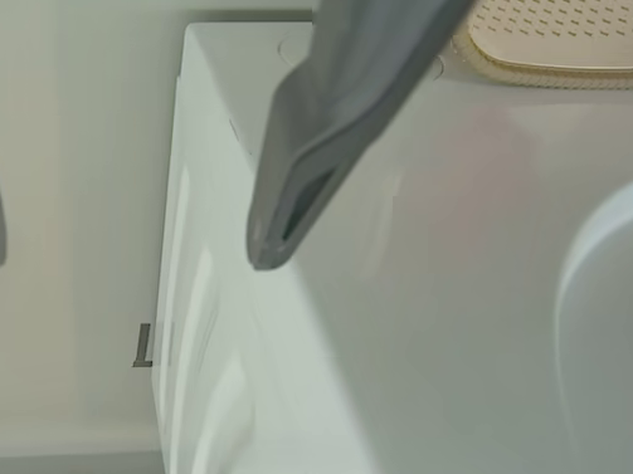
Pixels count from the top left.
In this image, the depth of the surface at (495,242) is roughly 31.6 cm.
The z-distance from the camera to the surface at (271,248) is 10.4 cm.
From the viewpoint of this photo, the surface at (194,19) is 48.2 cm away.
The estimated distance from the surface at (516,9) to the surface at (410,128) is 16.9 cm.
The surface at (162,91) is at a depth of 51.5 cm.
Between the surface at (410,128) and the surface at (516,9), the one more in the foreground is the surface at (410,128).
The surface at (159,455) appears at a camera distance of 93.6 cm.
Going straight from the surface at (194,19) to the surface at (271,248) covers 42.6 cm.
